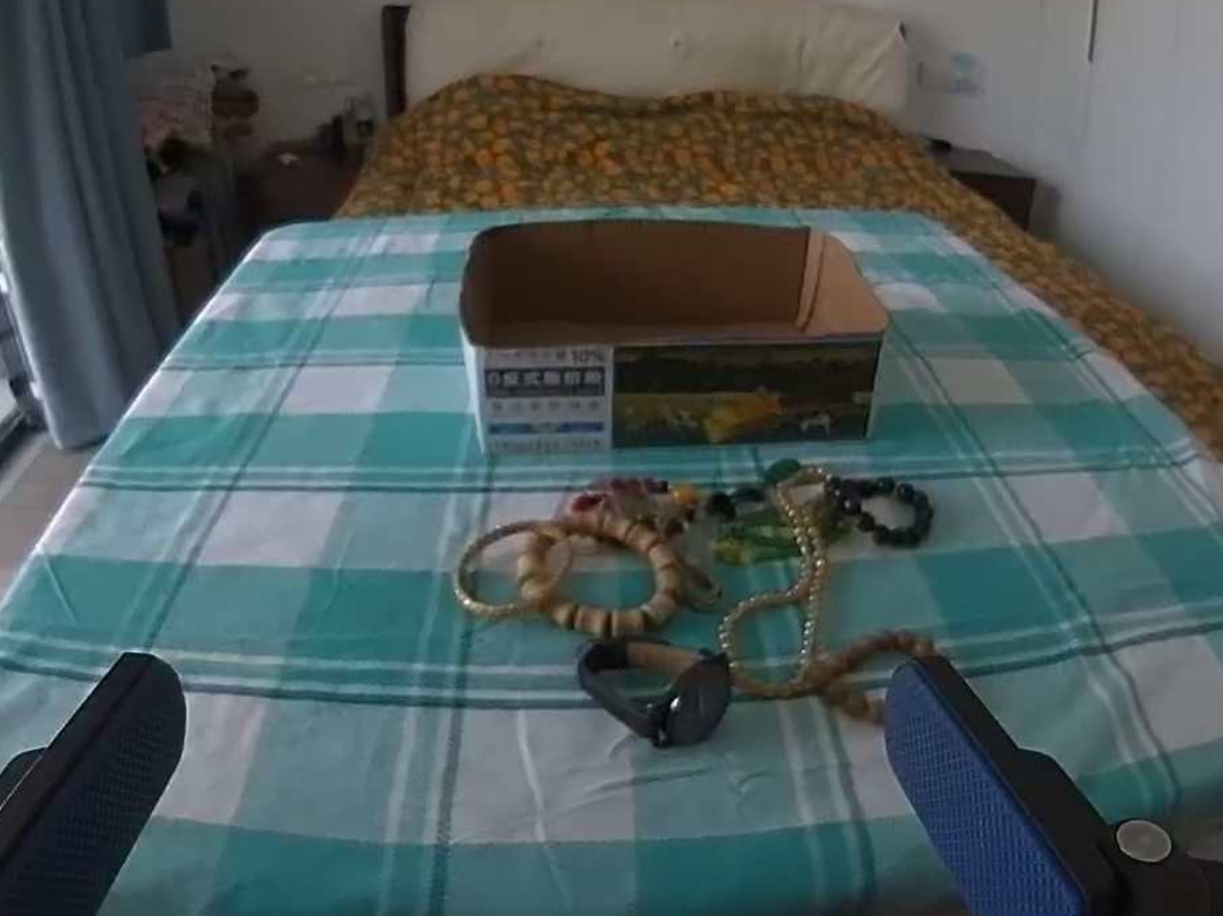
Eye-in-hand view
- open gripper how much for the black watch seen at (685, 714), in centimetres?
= 6.9
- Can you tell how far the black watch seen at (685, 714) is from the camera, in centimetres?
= 34.0
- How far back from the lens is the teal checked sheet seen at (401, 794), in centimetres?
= 33.3
